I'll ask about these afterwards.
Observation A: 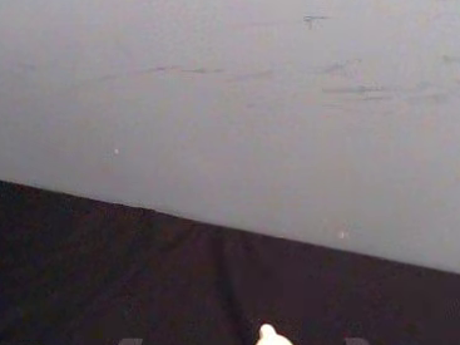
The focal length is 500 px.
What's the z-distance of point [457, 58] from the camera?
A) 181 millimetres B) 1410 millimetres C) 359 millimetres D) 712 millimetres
C)
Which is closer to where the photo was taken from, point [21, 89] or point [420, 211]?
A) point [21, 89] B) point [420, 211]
B)
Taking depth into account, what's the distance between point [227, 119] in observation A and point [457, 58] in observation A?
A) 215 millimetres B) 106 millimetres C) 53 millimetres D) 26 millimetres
A)
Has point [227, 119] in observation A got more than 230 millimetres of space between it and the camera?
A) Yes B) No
A)
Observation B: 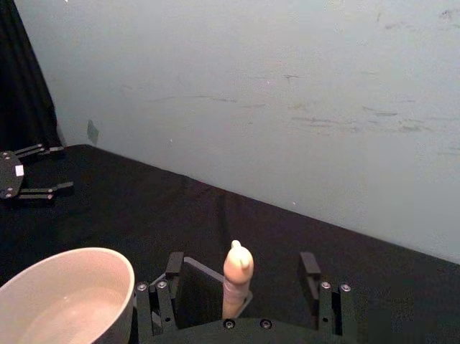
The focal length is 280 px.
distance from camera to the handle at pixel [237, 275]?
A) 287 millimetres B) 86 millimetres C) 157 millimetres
C)
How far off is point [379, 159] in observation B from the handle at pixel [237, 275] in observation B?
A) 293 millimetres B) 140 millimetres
A)
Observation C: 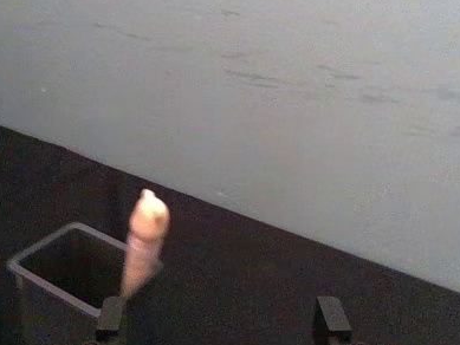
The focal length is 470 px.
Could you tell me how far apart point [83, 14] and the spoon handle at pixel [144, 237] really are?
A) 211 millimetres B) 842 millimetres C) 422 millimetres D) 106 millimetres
C)
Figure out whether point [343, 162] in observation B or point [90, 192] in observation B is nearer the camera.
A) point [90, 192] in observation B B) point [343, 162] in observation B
B)
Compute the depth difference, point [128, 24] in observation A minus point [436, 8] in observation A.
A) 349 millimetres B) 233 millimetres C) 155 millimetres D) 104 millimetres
C)
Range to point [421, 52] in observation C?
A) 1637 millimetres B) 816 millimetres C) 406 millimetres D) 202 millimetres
C)
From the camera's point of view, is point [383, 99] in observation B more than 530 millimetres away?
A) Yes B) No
B)
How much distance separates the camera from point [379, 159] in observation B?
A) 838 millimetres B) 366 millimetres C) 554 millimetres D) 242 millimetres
B)
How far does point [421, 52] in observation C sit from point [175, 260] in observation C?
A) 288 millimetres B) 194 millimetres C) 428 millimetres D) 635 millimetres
A)
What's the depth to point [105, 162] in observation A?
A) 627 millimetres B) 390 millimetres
A)
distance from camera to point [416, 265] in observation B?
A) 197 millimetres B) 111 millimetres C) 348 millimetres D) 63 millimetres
C)
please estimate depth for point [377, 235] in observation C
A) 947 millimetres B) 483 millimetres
B)
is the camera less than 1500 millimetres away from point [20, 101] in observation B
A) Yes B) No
A)
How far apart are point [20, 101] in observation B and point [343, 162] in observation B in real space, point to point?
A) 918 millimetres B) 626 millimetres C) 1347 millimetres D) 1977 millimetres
A)
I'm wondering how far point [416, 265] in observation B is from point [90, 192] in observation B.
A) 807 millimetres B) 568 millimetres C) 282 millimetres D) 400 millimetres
B)
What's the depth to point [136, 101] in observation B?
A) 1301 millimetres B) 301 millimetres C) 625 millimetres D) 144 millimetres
C)
